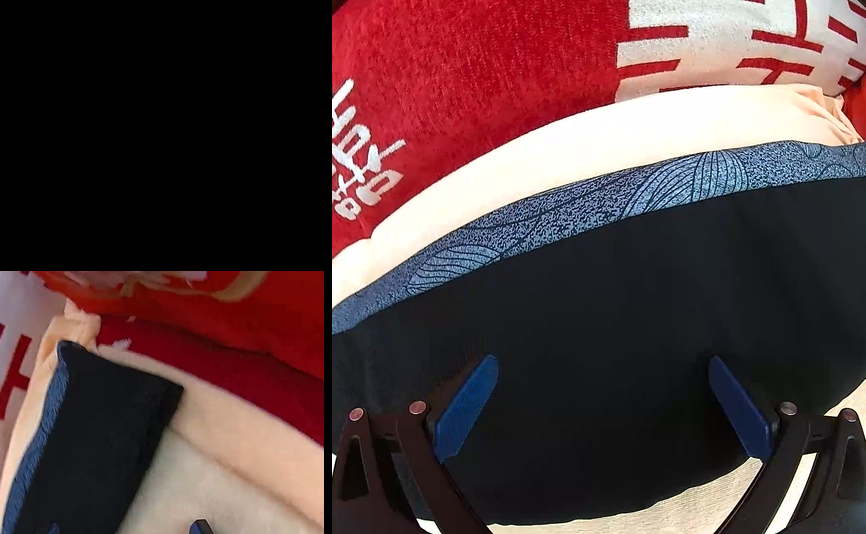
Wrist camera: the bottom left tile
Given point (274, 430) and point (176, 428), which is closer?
point (274, 430)

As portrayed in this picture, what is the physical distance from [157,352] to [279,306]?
0.364ft

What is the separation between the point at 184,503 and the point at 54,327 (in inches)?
11.04

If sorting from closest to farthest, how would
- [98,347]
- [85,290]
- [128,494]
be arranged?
[128,494] < [85,290] < [98,347]

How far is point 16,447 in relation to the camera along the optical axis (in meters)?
0.318

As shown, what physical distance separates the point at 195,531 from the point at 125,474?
6.6cm

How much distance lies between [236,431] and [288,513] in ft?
0.146

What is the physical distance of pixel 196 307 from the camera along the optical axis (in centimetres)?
12.3

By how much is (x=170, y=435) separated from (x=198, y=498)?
41 millimetres

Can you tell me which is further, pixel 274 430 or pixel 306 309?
pixel 274 430

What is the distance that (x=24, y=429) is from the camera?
0.313m

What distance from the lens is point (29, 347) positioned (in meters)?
0.310

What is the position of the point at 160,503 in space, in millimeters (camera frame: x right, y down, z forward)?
(0, 57, 141)

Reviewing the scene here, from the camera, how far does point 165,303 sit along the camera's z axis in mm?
137

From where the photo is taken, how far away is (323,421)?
0.324 feet

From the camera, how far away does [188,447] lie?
0.141 meters

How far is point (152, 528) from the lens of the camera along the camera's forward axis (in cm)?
13.8

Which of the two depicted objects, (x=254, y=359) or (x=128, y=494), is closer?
(x=254, y=359)

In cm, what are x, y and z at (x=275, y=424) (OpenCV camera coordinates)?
(5.1, 0.8, 10.9)

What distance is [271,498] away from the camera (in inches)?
4.06

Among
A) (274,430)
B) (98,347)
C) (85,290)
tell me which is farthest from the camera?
(98,347)

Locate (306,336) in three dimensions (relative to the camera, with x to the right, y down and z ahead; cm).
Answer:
(5.5, -2.8, 8.7)

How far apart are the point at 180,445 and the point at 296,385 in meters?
0.071
